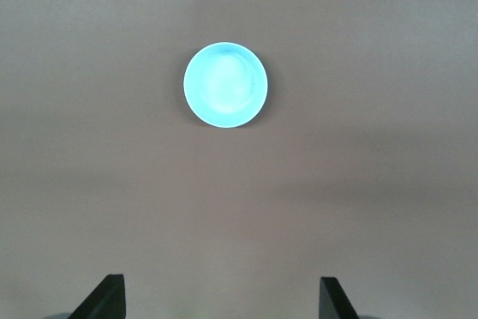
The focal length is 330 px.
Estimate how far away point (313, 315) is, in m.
0.661
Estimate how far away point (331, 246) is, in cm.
60.9
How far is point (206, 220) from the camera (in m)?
0.588
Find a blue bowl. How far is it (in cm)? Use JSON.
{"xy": [224, 76], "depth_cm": 50.6}
